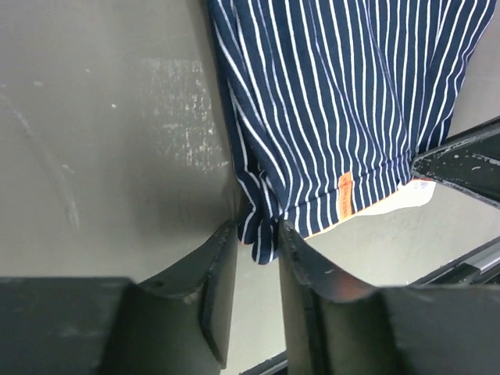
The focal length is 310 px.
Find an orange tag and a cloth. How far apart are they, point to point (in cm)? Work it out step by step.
Orange tag: at (344, 181), depth ≈ 16.8 cm
Cloth: at (339, 89), depth ≈ 15.0 cm
Offset across the image ≈ 4.6 cm
Depth offset = 16.8 − 15.0 = 1.8 cm
Straight-line distance = √(offset across the image² + depth offset²) = √(4.6² + 1.8²) = 4.9 cm
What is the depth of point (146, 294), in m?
0.041
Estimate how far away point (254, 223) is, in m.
0.148
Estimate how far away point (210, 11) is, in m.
0.111
